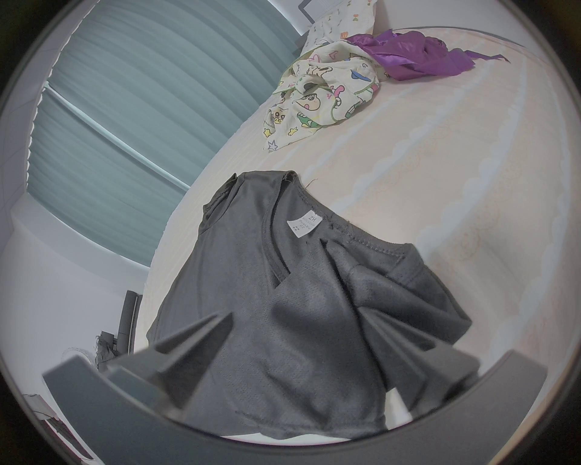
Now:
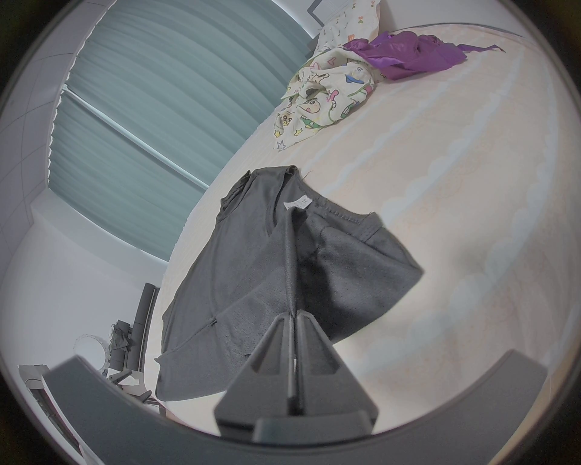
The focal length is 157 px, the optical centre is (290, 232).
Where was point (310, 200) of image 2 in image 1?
[319, 218]
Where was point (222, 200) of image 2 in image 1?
[205, 206]
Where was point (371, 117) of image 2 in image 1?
[383, 120]
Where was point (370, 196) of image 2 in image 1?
[400, 219]
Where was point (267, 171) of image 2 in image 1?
[257, 175]
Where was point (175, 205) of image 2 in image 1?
[156, 208]
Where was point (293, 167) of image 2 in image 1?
[292, 173]
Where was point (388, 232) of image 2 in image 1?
[430, 272]
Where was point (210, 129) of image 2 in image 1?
[192, 127]
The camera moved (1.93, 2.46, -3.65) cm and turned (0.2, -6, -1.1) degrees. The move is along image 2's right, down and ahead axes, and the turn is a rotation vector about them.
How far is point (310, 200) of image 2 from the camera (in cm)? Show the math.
Same point in image 1: (319, 218)
Lens distortion: small
Corrected for the turn = (319, 218) rotated by (-0.2, 6, 1.1) degrees = (337, 219)
Disparity in x = 337 - 310 = 27 px
Pixels from centre = 337 - 290 = 47 px
Depth = (focal length * move right - pixels from centre * move ahead) / disparity = (157 * 1.93 - 47 * (-3.65)) / 27 = (303.01 - (-171.55)) / 27 = 474.56 / 27 = 17.6 cm
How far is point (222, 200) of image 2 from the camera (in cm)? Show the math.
Same point in image 1: (205, 206)
Lens distortion: too large to triangulate
Depth by eye ≈ 40.6 cm
